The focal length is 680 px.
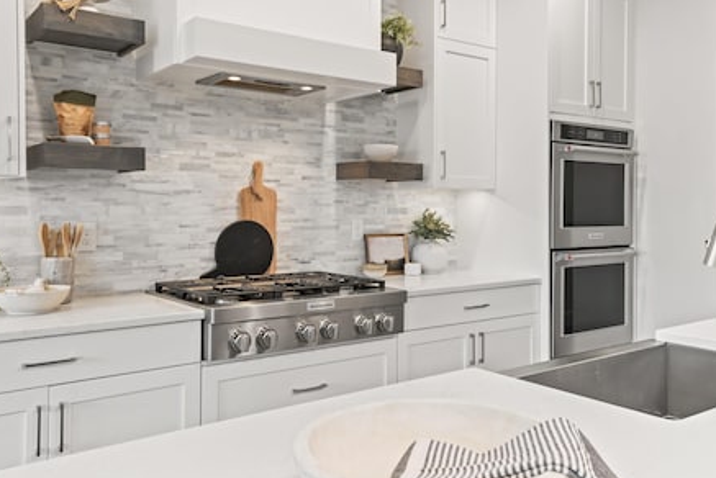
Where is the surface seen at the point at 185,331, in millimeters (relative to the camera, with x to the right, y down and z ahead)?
(-576, 309, 2305)

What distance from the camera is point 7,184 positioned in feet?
8.27

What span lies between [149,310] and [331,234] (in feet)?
4.11

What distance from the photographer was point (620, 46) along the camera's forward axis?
12.2 feet

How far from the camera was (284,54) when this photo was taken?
2.61 m

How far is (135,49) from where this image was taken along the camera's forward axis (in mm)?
2666

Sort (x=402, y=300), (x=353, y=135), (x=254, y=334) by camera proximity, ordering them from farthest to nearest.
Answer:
(x=353, y=135) > (x=402, y=300) > (x=254, y=334)

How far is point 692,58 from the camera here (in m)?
3.55

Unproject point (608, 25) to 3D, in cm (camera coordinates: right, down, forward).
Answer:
(137, -117, 367)

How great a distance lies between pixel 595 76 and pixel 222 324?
2458 millimetres

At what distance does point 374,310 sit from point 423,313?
30 cm

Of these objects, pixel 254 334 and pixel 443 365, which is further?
pixel 443 365

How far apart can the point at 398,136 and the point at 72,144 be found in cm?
177

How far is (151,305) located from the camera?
8.02 feet

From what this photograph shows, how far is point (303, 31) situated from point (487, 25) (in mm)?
1294

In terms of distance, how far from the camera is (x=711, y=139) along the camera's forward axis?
137 inches

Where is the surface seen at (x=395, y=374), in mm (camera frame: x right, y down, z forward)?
(158, 565, 2865)

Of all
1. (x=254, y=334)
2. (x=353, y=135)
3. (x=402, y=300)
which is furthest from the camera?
(x=353, y=135)

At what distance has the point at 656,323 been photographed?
3.75 meters

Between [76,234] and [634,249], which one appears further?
[634,249]

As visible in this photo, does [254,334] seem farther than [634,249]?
No

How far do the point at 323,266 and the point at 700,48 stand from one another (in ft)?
7.46

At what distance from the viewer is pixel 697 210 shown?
11.6 feet
